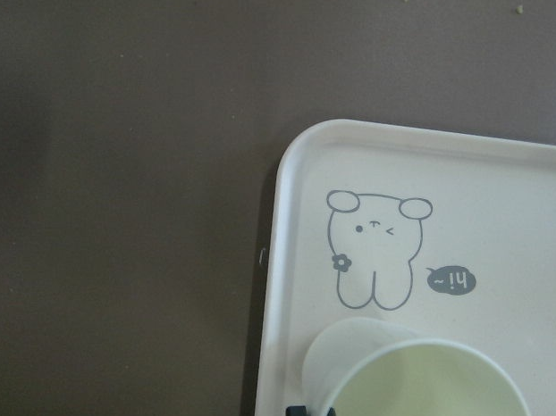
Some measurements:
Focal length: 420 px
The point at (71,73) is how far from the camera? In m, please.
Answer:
0.215
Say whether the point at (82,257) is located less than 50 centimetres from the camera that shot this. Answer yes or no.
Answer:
yes
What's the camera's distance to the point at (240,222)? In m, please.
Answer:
0.221
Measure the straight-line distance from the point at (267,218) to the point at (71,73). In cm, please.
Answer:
12.6
